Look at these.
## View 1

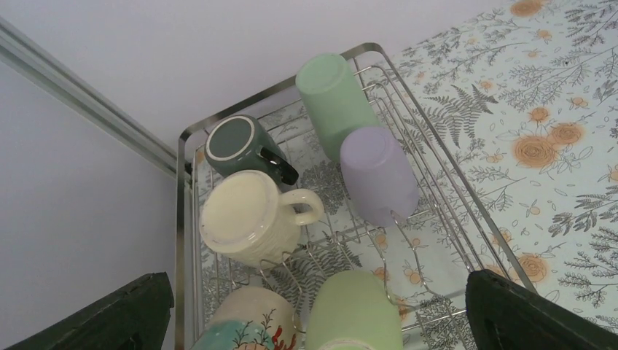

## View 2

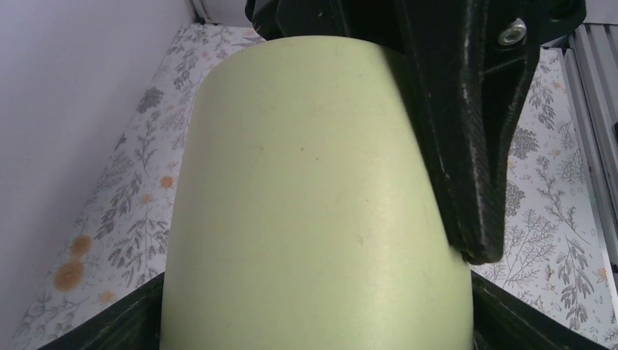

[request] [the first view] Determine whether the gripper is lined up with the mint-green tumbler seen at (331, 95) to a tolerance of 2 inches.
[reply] Yes.
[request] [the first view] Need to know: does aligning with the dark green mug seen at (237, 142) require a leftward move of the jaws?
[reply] Yes.
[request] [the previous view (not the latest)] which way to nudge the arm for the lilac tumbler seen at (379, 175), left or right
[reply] Right, as far as I can tell.
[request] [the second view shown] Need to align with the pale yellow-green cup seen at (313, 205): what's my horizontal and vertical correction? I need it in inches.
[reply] Just 0.0 inches left and 1.6 inches up.
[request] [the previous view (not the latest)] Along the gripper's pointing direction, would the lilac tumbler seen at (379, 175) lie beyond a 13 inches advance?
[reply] No.
